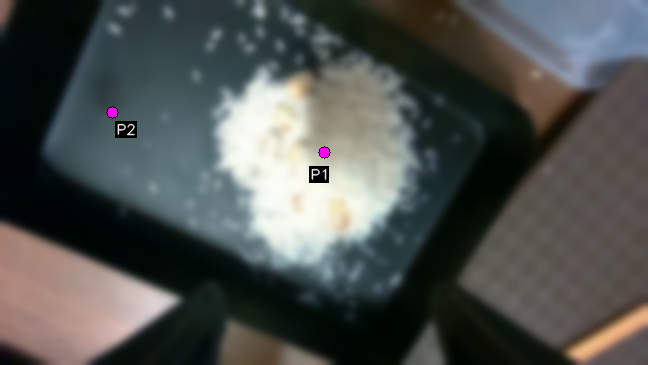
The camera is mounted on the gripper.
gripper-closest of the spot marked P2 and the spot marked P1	The spot marked P1
